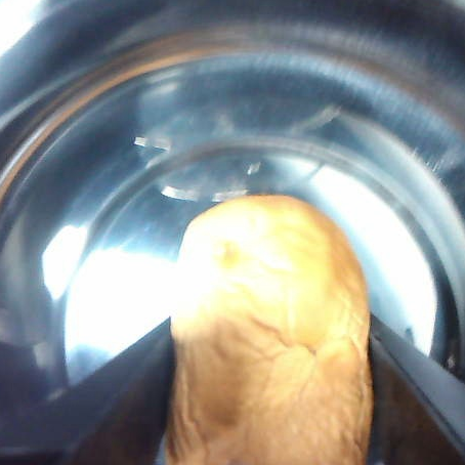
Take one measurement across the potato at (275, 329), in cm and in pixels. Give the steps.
Actual size: about 4.4 cm
Endpoints: (171, 329), (369, 329)
Size in the image = 369 - 171 = 198 px
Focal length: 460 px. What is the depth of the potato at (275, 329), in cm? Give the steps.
Depth = focal length * actual size / size in the image = 460 * 4.4 / 198 = 10.2 cm
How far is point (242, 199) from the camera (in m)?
0.109
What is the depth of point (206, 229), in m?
0.106
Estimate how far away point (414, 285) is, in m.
0.152
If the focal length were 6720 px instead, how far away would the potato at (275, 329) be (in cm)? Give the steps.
Depth = focal length * actual size / size in the image = 6720 * 4.4 / 198 = 149.3 cm
